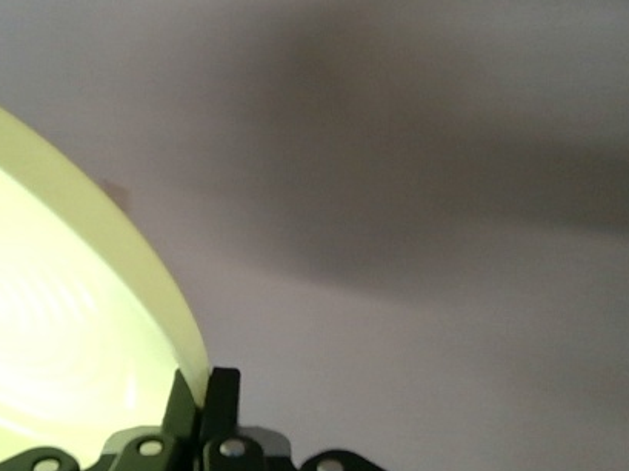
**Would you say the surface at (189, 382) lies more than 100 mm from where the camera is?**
yes

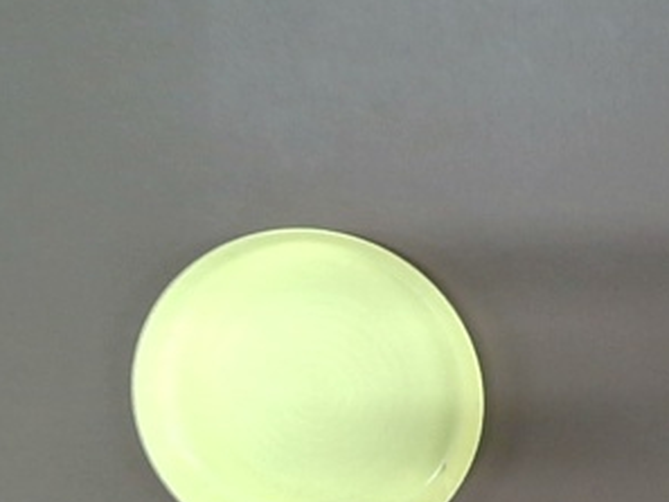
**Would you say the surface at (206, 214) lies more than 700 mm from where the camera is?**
no

